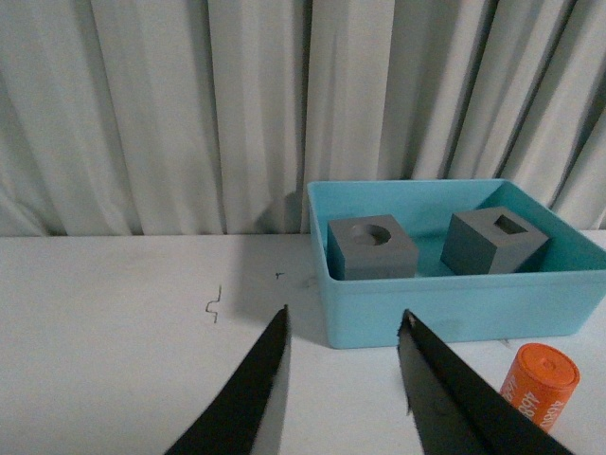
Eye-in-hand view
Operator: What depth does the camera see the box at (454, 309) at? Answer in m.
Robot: 0.401
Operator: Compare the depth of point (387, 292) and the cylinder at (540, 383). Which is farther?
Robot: point (387, 292)
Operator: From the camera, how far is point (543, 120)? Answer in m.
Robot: 0.539
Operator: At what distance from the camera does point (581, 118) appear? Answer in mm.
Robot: 552
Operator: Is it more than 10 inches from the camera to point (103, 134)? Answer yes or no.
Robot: yes
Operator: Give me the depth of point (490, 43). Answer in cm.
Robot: 49.3
